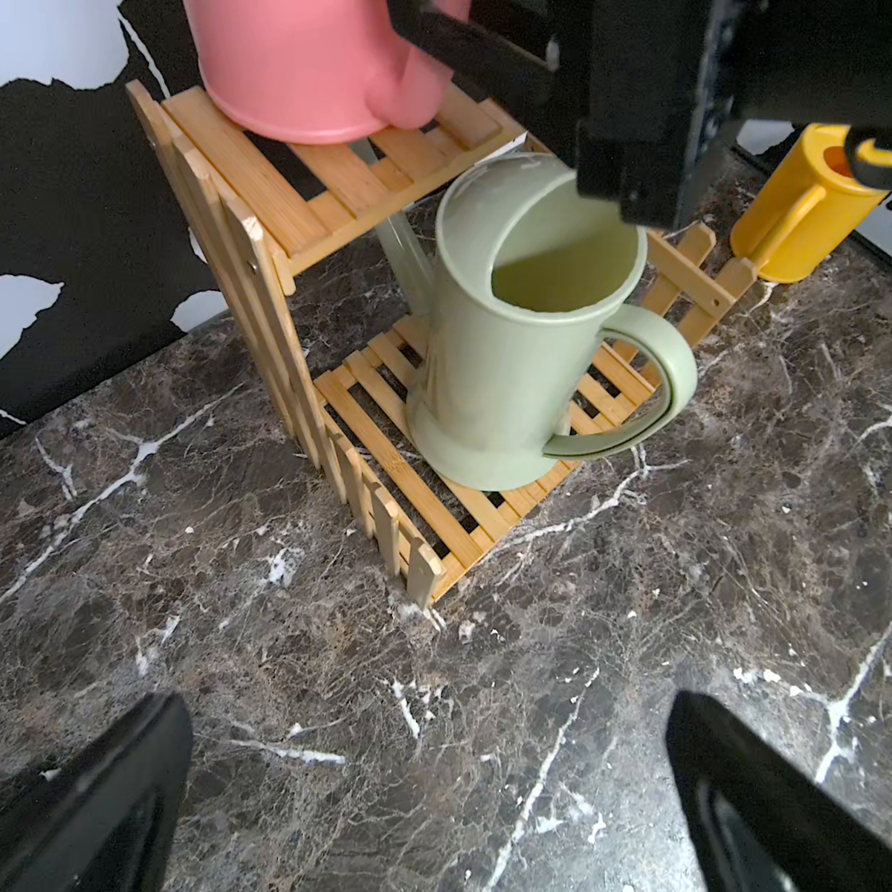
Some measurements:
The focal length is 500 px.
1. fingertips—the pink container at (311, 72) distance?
0.186 m
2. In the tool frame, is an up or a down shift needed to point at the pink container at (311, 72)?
up
